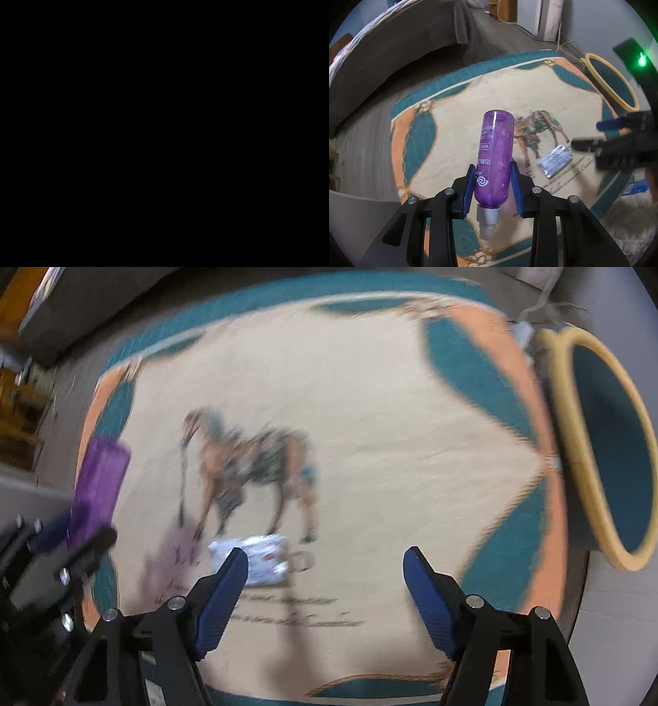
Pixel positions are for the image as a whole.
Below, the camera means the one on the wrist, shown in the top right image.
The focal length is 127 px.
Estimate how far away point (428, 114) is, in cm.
22.5
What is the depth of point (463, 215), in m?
0.063
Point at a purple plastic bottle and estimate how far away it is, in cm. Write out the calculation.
Pixel: (495, 156)
Endpoints: (476, 173), (509, 176)
Size in pixels = √((509 - 476)² + (176 - 173)²) = 33 px
Physical size ≈ 2.9 cm
Distance from the camera = focal length · physical size / size in pixels = 127 · 2.9 / 33 = 11.2 cm
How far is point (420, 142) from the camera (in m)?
0.203
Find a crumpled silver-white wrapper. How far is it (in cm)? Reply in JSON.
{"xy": [555, 161], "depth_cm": 17.5}
